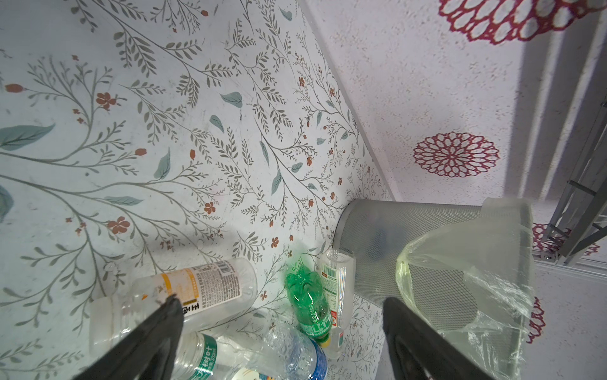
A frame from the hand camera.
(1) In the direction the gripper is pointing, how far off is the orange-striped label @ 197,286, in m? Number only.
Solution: 0.088
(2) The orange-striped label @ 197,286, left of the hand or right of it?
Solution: left
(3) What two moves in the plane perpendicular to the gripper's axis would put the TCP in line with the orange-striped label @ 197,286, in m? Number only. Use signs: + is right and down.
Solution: -0.086, 0.087
